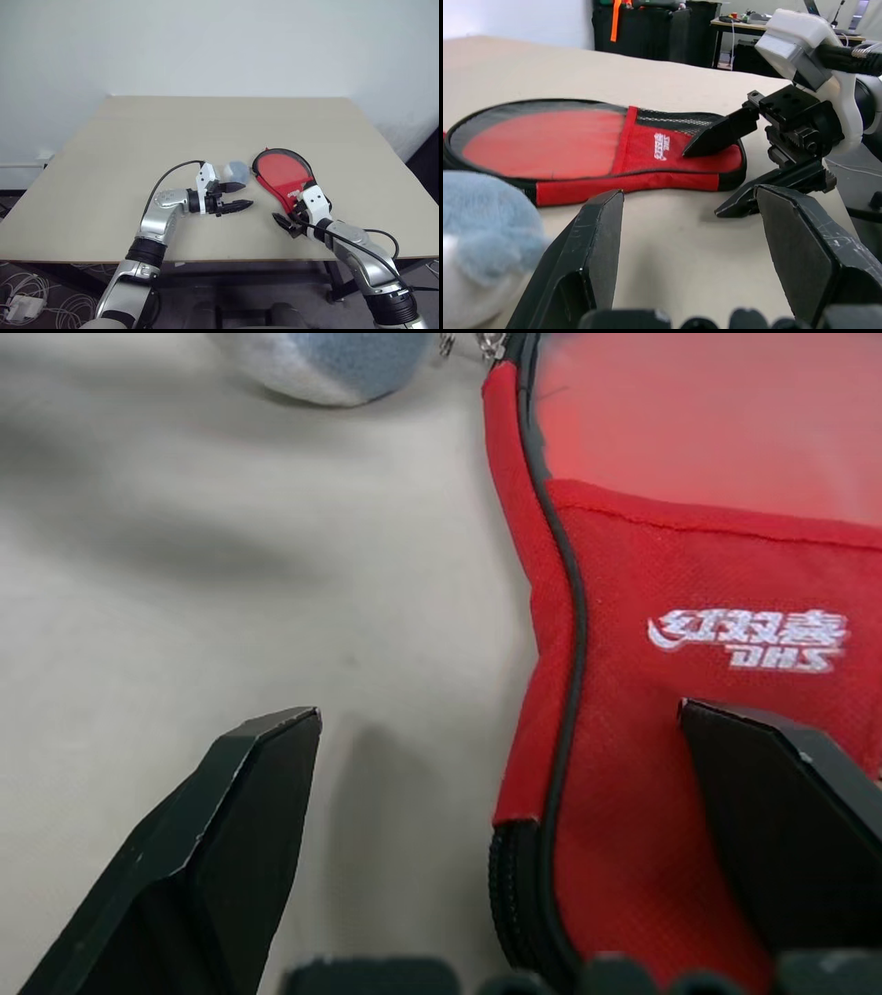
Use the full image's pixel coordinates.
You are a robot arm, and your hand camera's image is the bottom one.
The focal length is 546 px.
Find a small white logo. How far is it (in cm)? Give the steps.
Position in the image: (747, 641)
Edge pixels: (648, 638), (844, 641)
Size in pixels = √((844 - 648)² + (641 - 638)²) = 196 px
True size ≈ 4.0 cm
Distance = focal length · true size / size in pixels = 546 · 4.0 / 196 = 11.1 cm
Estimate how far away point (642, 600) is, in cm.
11.9
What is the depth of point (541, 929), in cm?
8.6
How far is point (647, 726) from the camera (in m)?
0.10
